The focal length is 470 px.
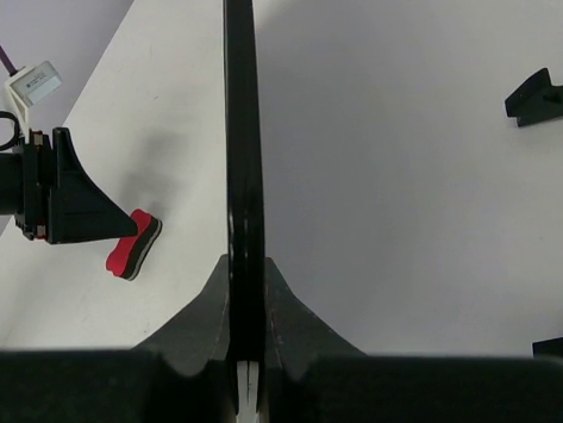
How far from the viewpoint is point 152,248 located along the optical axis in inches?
18.66

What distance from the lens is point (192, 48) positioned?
60.6cm

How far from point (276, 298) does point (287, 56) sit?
16.06 inches

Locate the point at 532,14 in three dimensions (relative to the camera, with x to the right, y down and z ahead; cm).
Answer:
(17.2, -13.5, 32.7)

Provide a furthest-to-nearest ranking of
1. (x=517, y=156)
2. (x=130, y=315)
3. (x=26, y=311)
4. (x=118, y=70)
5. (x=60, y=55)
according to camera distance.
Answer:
(x=60, y=55)
(x=118, y=70)
(x=26, y=311)
(x=130, y=315)
(x=517, y=156)

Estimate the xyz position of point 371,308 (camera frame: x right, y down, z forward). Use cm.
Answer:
(5.9, 6.3, 30.6)

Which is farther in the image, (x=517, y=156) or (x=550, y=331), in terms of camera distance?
(x=517, y=156)

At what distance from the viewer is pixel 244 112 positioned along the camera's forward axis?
98 millimetres

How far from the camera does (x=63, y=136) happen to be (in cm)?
38.5

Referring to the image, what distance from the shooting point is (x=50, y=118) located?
0.813 meters

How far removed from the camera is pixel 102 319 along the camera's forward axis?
473 millimetres

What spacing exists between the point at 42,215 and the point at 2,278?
0.367 m

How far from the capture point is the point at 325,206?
1.190 feet

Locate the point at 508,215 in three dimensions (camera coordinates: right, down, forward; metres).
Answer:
(0.133, 0.002, 0.280)

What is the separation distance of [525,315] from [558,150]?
0.100 meters

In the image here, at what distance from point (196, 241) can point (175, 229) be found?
3.9 cm

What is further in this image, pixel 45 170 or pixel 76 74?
pixel 76 74

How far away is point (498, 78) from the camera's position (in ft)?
1.059

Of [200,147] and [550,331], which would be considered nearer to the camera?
[550,331]

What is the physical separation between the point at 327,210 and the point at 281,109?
132mm

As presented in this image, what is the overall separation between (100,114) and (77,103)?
0.395 ft

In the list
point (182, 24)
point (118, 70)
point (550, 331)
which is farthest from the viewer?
point (118, 70)

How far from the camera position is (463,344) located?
264 millimetres
